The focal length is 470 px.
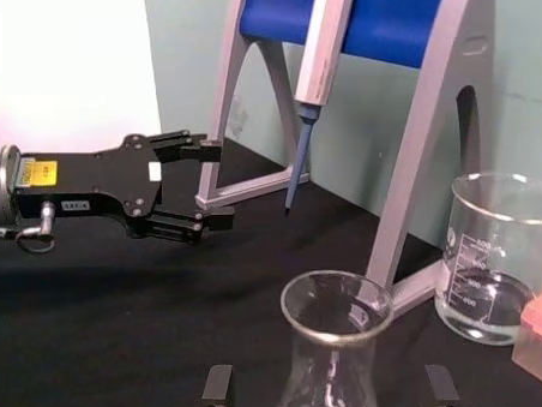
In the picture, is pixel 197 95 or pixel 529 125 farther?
pixel 197 95

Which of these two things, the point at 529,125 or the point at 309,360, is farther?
the point at 529,125

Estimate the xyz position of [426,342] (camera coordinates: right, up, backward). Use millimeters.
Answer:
(126, -113, -370)

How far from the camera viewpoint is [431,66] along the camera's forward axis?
329mm

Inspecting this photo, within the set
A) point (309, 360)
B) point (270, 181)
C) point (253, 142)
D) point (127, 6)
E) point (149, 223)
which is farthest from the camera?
point (127, 6)

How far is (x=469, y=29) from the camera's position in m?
0.321

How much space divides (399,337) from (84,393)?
24.0cm

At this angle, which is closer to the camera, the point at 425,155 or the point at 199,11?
the point at 425,155

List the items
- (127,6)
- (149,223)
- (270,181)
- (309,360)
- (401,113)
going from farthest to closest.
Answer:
(127,6) → (270,181) → (401,113) → (149,223) → (309,360)

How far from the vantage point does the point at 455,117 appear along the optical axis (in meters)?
0.445

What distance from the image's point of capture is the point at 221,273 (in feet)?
1.519

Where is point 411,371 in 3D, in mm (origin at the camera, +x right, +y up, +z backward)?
(106, -127, -343)

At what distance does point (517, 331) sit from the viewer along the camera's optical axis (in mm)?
353

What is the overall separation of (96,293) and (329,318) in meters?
0.292

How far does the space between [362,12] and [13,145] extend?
282mm

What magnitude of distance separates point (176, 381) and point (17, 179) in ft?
0.586

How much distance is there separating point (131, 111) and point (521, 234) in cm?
92.4

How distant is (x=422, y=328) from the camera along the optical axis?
384 millimetres

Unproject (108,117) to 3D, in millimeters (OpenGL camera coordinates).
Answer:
(-348, 185, -1055)

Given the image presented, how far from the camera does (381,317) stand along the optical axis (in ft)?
0.600

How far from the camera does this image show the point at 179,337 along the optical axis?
0.379 meters

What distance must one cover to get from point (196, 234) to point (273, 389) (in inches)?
4.83

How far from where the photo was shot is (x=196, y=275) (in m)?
0.459
